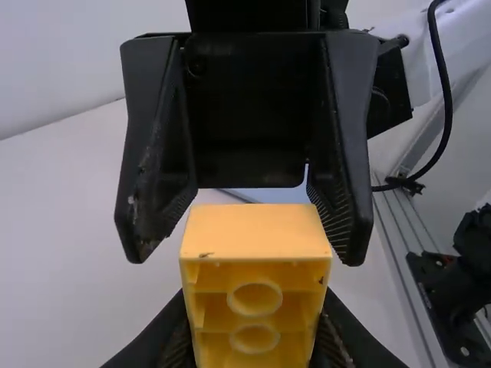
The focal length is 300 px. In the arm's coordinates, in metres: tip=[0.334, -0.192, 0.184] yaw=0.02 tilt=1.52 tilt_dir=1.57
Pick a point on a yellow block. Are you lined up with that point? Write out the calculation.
Yellow block: pixel (257, 231)
Where the gripper would land if it went straight down: (253, 295)
Error right in the image ≈ -0.010 m
Error up in the image ≈ -0.009 m, after correcting for the viewing angle (in raw pixels, the point is above the landing spot)
Image right, in the arm's axes = (cos(yaw), sin(yaw)) = (cos(0.02), sin(0.02)) = (1.000, 0.020)
Image up, in the arm's axes = (-sin(yaw), cos(yaw)) = (-0.020, 1.000)
Move = error right * image right + error up * image up = -0.010 * (1.000, 0.020) + (-0.009) * (-0.020, 1.000) = (-0.010, -0.009) m
Target = tip + move = (0.334, -0.192) + (-0.010, -0.009) = (0.324, -0.201) m
Length of the move = sqrt((-0.010)^2 + (-0.009)^2) = 0.013 m
Lined up (within 0.02 m)? 0.013 < 0.02, so yes
